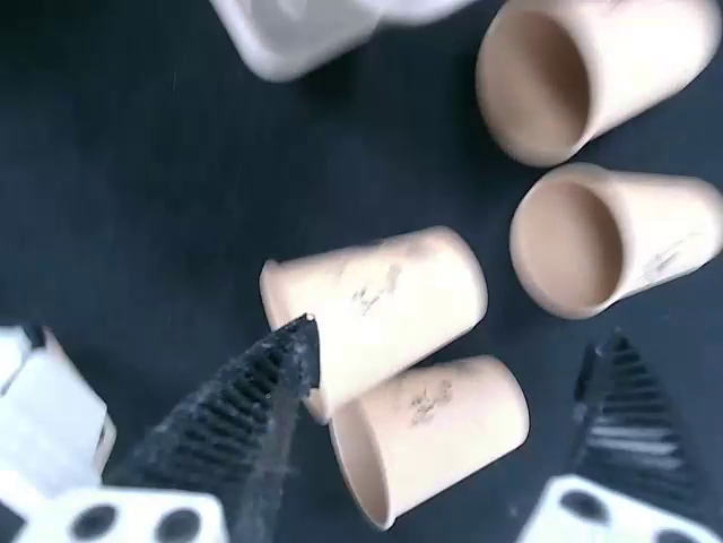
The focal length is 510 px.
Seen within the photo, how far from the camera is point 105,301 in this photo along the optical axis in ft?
0.80

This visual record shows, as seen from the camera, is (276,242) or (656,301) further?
(656,301)

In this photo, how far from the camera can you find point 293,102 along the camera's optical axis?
0.810 ft

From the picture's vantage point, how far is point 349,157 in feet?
0.86

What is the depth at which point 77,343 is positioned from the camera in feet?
0.80

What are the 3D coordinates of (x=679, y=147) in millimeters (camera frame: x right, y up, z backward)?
(205, 74, -325)

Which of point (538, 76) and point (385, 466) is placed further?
point (538, 76)

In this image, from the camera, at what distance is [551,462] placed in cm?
35.5

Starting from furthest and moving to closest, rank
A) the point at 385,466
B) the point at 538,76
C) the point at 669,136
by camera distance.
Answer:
the point at 669,136
the point at 538,76
the point at 385,466

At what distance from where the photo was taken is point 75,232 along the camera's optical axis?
23.2cm

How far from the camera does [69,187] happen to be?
22.7cm

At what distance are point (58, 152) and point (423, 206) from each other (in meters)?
0.18

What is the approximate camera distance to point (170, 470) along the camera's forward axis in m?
0.08

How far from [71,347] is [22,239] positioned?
0.05 metres

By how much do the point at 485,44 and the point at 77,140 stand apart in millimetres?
196

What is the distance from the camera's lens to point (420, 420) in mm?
247

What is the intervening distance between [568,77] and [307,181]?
14.4 centimetres

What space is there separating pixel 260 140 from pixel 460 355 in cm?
17.1

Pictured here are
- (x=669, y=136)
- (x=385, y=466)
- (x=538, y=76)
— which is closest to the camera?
(x=385, y=466)

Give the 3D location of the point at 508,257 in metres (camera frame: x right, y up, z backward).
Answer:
(0.091, 0.004, -0.305)

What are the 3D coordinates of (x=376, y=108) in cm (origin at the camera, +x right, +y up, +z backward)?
(1.1, 7.9, -26.0)

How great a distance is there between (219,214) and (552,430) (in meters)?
0.26
